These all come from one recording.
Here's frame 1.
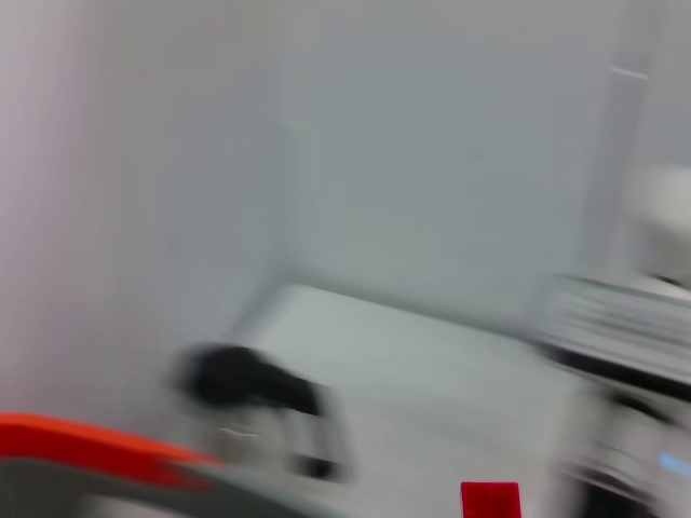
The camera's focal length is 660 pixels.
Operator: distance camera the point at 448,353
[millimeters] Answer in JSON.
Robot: {"result_mm": 794}
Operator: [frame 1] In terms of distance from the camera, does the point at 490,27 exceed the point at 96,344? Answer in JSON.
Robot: {"result": true}
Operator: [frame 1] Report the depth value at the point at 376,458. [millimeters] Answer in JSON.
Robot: {"result_mm": 627}
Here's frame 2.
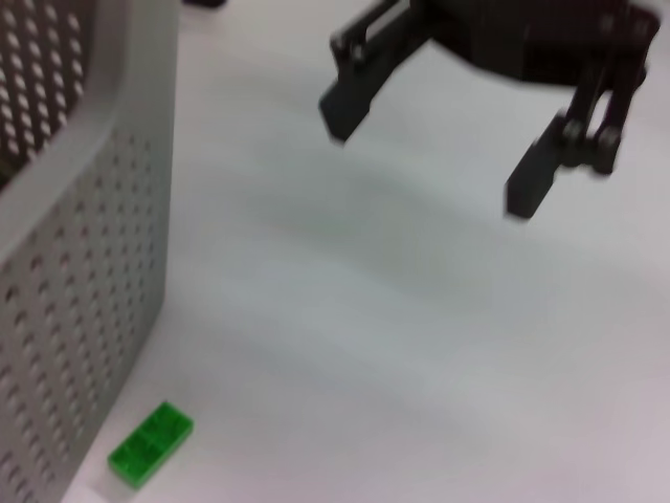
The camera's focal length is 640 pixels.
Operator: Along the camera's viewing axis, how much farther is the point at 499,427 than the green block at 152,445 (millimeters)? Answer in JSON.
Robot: {"result_mm": 45}
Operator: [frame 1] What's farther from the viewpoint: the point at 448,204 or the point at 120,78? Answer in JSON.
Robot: {"result": "point at 448,204"}
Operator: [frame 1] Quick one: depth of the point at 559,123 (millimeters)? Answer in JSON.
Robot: {"result_mm": 730}
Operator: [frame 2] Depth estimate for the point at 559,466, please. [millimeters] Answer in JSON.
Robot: {"result_mm": 288}
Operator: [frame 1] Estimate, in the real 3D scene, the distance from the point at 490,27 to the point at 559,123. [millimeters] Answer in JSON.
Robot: {"result_mm": 129}
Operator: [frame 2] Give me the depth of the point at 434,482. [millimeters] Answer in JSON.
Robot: {"result_mm": 272}
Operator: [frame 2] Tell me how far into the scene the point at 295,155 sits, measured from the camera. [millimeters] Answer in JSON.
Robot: {"result_mm": 388}
